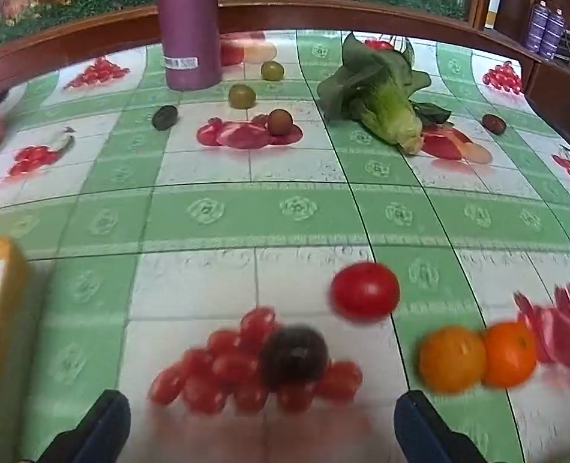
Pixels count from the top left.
Depth of the spot at (233, 402) from the viewer? No need to be exact. Reply in plain English.
14 cm.
Estimate the distance from the camera to the spot at (38, 153). No need to be exact. Reply in plain English.
Depth: 29 cm.
Estimate how far the spot at (98, 316) lies from the spot at (233, 402) in the physical scene. No need to be exact. Reply in plain English.
Estimated: 9 cm.
What's the camera depth reading for the spot at (98, 316)? No need to be exact. Reply in plain English.
I'd say 17 cm.
The spot at (242, 390) is how far from the camera? No need to be exact. Reply in plain English.
The spot at (242, 390) sits about 15 cm away.
what depth is the spot at (541, 122) at
No need to be exact. Reply in plain English.
Depth: 42 cm.
Need depth of the spot at (114, 121) from the camera. No need to be exact. Reply in plain English.
The spot at (114, 121) sits about 32 cm away.
Camera distance of the spot at (179, 99)? No need to be exact. Reply in plain English.
About 36 cm.
